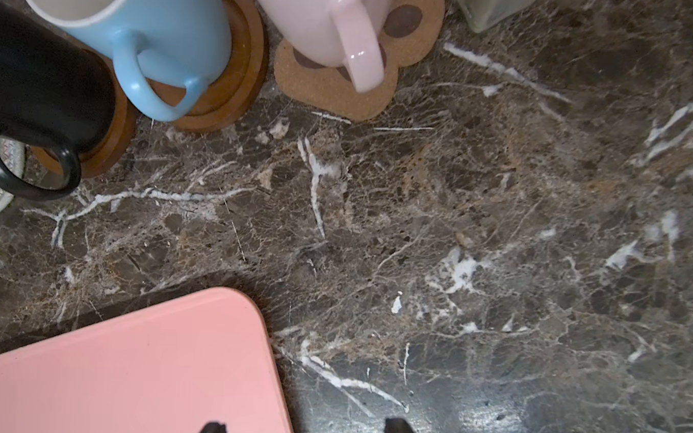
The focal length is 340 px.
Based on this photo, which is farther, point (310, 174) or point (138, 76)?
point (310, 174)

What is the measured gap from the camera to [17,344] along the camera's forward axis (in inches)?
10.85

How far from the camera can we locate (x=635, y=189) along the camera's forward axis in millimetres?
229

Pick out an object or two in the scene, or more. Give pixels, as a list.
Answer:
- paw coaster [351, 94]

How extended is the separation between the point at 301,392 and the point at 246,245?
110 mm

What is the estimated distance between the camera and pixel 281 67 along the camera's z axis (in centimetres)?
25.4

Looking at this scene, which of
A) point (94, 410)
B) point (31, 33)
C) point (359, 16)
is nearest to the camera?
point (359, 16)

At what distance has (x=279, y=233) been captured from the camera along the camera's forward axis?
0.253 meters

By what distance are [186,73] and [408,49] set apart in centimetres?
14.8

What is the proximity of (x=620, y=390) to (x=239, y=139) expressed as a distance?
0.963 feet

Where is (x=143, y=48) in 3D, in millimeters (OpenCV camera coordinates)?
(-106, -81, 173)

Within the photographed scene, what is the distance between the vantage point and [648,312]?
22.3 centimetres

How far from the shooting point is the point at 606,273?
0.745ft

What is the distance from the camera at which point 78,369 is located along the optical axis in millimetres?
263

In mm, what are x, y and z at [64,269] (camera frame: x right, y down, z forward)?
(-251, 44, 274)

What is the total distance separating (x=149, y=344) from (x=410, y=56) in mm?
282

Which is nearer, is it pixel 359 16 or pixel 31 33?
pixel 359 16

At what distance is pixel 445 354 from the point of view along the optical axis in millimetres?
234
